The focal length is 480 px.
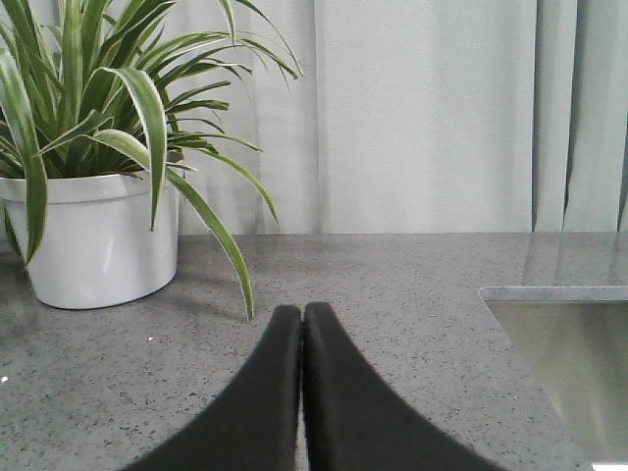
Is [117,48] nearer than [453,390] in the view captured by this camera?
No

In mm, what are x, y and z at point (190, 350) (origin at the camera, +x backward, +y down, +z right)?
(-394, 111, -88)

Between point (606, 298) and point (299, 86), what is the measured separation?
1.372 feet

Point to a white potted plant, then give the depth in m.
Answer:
[93,196], 0.432 m

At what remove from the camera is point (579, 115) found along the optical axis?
2.009ft

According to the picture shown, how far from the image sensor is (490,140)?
626mm

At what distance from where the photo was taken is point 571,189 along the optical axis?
2.081ft

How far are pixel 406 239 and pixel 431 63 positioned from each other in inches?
8.89

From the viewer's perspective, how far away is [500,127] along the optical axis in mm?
620

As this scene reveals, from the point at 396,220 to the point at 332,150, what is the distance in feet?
0.429

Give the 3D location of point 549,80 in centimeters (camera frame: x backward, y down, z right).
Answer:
(-60.1, -16.3, 30.6)

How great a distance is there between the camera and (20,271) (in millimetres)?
578

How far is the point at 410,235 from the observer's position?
0.656 m

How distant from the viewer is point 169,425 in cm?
30.9

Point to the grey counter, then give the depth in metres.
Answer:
[392,285], 0.504 metres

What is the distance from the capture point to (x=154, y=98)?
0.286 meters

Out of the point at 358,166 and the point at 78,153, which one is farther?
the point at 358,166

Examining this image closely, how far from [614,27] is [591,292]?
32.0 centimetres

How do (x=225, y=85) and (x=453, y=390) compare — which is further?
(x=225, y=85)
